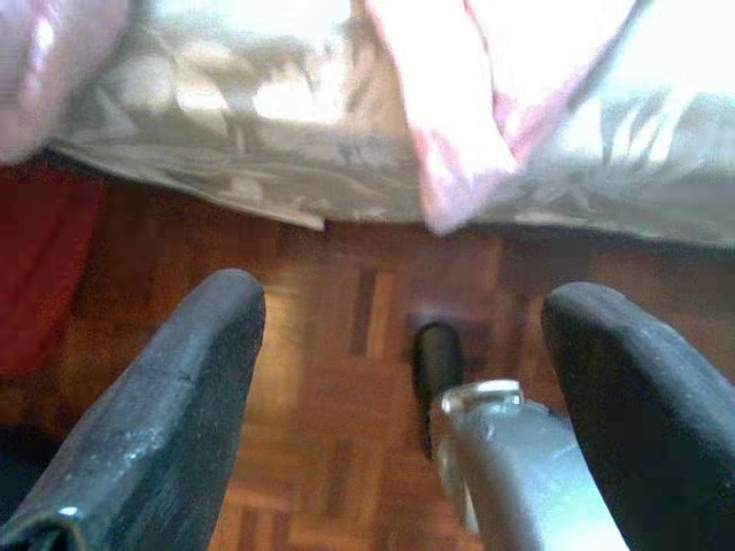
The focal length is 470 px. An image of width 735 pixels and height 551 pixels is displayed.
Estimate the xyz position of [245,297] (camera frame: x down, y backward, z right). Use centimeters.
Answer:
(0.4, -8.9, -2.4)

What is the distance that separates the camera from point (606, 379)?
7.8 cm

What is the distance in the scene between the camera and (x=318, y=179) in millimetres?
313

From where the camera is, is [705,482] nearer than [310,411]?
Yes

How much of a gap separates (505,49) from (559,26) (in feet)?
0.083

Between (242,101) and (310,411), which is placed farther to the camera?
(310,411)

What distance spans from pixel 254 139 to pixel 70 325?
0.570m

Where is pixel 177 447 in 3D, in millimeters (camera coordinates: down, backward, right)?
(21, -58, -24)

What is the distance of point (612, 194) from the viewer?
30.2 centimetres

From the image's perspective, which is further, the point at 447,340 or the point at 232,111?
the point at 447,340

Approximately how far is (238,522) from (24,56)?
0.666 metres

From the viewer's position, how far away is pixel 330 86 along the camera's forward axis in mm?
250

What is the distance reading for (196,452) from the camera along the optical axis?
0.063 meters

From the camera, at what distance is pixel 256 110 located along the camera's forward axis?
27.0 cm

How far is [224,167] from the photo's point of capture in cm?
32.0

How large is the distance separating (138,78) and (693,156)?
0.331 metres

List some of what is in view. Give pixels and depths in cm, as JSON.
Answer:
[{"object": "wooden parquet floor", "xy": [332, 390], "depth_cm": 68.3}]

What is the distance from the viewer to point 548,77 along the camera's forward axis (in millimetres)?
214
